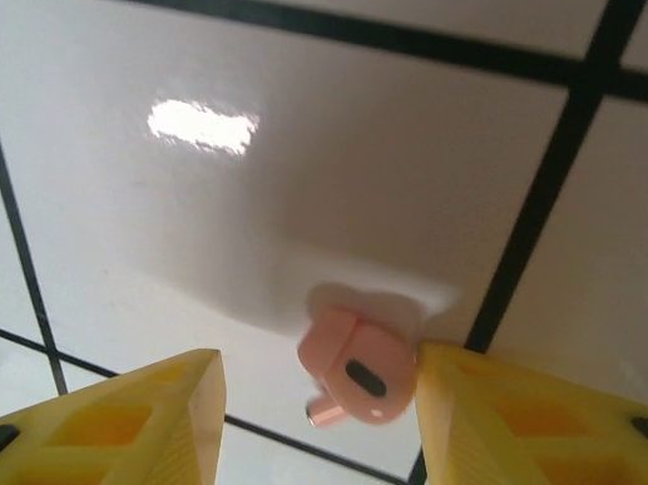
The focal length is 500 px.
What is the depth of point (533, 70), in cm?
6.1
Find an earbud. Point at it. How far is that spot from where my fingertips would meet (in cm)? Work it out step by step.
Where the fingertips would meet: pixel (317, 372), depth ≈ 9.3 cm
Earbud: pixel (356, 372), depth ≈ 8.9 cm
Forward = object depth - fingertip depth = 8.9 - 9.3 = -0.4 cm
Right of the fingertips ≈ 0.7 cm
Down from the fingertips ≈ -0.1 cm
Distance = √(forward² + right² + down²) = √((-0.4)² + 0.7² + (-0.1)²) = 0.8 cm
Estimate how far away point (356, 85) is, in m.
0.070
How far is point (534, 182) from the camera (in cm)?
6.8
